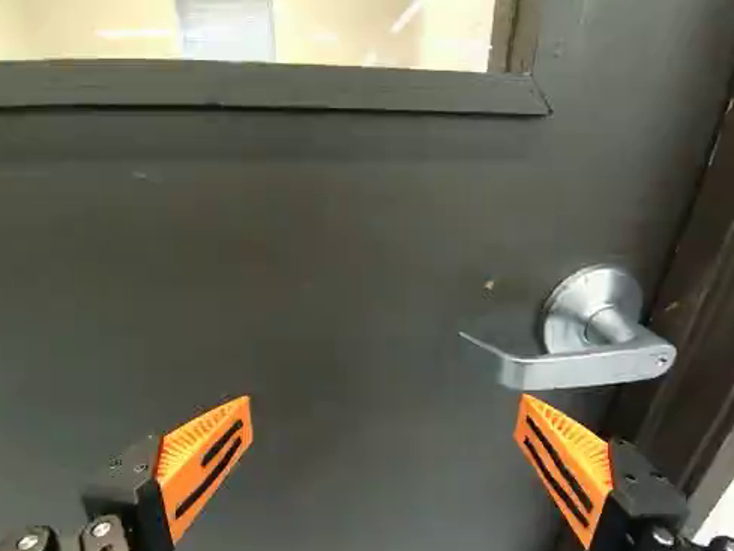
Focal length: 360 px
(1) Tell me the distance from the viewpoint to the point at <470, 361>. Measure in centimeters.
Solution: about 29.2 cm
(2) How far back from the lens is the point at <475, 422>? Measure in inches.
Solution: about 12.4 in
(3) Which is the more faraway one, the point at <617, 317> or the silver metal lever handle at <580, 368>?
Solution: the point at <617, 317>
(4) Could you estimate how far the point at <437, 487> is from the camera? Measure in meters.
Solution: about 0.338 m
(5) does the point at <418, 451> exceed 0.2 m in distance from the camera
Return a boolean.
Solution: true
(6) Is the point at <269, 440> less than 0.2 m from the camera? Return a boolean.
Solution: false
